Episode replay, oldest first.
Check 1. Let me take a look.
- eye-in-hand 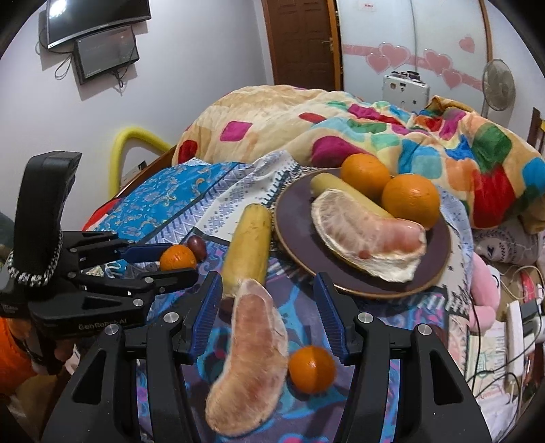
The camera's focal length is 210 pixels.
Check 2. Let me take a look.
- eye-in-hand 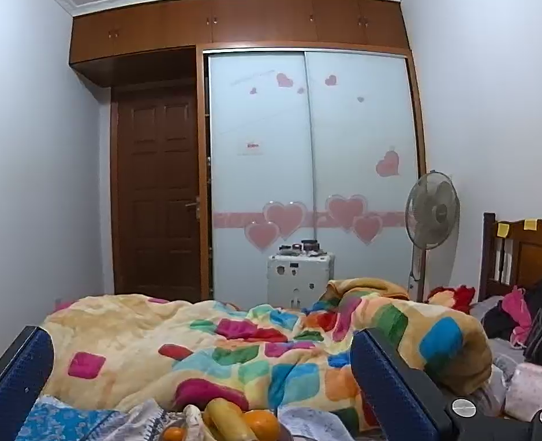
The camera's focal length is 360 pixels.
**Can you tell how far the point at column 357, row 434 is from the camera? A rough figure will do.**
roughly 67cm

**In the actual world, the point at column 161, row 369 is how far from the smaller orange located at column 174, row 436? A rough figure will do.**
roughly 38cm

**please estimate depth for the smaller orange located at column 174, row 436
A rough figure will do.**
roughly 42cm

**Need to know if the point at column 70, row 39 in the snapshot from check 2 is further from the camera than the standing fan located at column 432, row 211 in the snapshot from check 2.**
yes

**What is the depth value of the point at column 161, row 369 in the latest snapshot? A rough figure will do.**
roughly 77cm

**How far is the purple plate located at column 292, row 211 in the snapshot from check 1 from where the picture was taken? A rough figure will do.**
roughly 22cm

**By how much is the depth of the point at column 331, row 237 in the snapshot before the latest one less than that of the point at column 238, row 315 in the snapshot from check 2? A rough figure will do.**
114cm

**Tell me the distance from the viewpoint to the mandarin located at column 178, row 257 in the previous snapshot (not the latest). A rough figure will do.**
roughly 18cm

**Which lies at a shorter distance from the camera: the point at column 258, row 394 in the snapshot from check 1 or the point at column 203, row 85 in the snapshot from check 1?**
the point at column 258, row 394 in the snapshot from check 1

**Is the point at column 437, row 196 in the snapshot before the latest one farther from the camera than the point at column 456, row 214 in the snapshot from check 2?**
no

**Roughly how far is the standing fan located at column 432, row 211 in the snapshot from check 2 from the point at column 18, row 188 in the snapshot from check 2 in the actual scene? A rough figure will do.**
roughly 235cm

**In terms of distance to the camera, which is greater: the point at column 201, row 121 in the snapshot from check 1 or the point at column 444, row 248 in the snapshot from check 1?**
the point at column 201, row 121 in the snapshot from check 1

